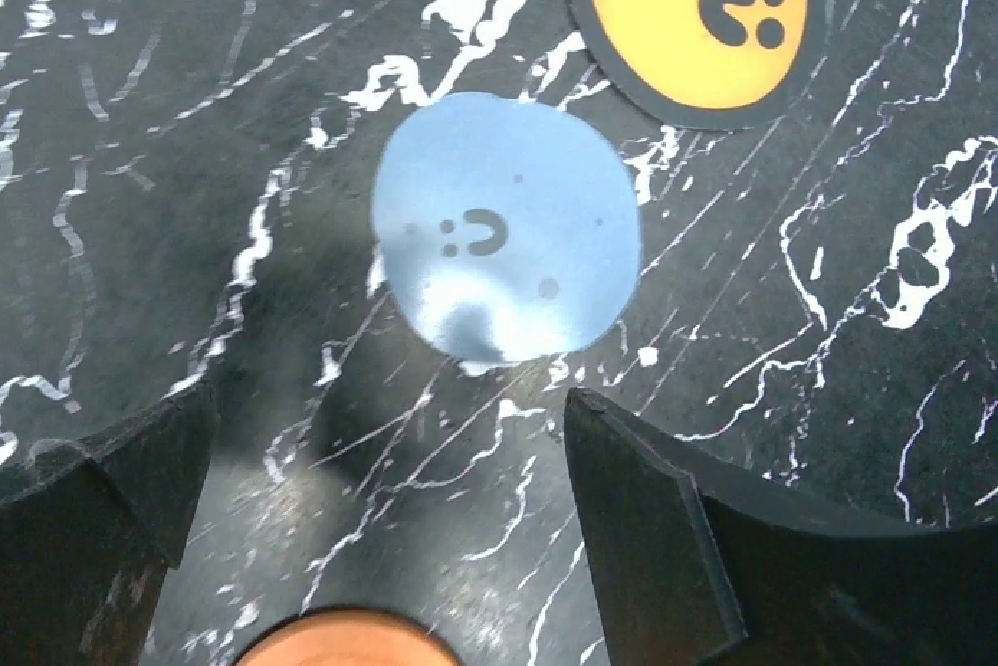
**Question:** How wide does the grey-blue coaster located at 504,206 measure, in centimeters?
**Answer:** 8.2 cm.

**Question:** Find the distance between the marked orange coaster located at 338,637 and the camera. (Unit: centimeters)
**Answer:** 19.4 cm.

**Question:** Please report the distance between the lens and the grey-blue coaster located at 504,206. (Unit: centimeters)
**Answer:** 19.6 cm.

